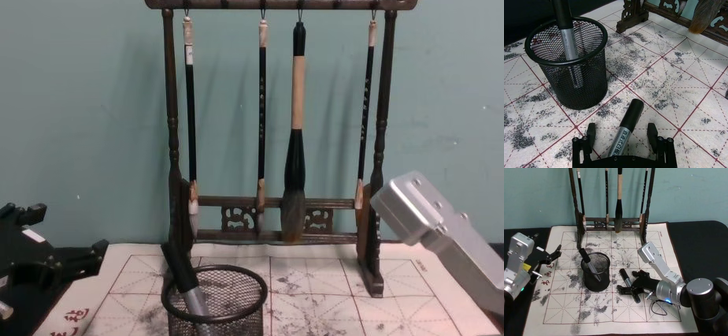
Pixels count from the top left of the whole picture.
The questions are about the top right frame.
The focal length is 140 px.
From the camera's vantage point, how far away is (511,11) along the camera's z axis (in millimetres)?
372

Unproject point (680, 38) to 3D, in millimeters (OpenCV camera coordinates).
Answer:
(148, -104, 309)

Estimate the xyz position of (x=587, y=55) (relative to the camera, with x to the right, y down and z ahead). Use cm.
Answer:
(-2.6, -2.8, 13.1)

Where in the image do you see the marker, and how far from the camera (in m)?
(627, 123), 0.173 m

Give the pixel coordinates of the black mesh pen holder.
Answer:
[573, 75]

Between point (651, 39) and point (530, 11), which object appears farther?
point (530, 11)

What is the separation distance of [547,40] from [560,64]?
2.99 inches

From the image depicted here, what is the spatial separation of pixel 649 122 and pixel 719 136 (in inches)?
3.58

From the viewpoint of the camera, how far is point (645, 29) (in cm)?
32.7

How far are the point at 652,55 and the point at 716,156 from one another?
7.30 inches

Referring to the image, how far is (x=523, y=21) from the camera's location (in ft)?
1.130

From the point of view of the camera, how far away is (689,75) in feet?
0.789

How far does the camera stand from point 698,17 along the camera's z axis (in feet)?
0.658

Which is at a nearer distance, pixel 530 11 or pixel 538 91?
pixel 538 91

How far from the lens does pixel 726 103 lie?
207mm

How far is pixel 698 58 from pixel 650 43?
0.098 m

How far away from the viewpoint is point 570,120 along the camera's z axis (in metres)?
0.190

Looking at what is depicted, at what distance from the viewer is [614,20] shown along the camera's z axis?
13.85 inches

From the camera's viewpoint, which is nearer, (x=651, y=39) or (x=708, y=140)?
(x=708, y=140)
